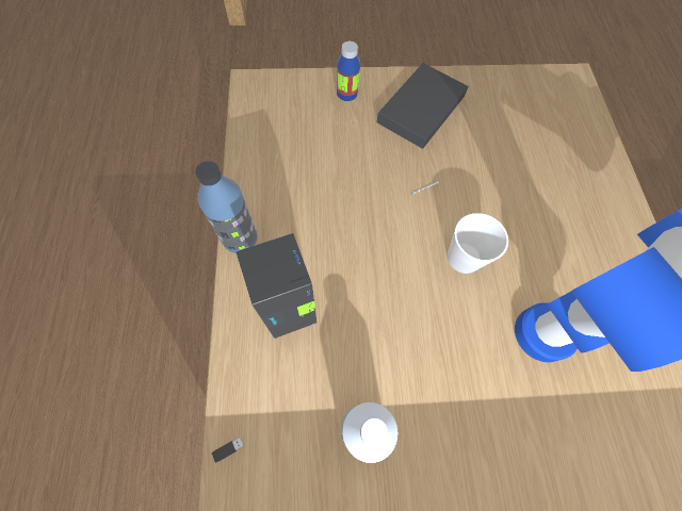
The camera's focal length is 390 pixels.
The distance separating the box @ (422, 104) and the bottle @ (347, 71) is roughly 16.3 cm.
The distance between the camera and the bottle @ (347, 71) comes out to 74.8 cm.
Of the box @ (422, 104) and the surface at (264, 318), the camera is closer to the surface at (264, 318).
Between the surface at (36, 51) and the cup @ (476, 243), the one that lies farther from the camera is the surface at (36, 51).
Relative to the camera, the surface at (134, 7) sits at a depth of 224.3 cm.
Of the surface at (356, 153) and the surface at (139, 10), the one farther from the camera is the surface at (139, 10).
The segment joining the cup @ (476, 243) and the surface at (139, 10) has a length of 252.5 cm.
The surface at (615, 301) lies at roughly 29.5 cm from the camera.
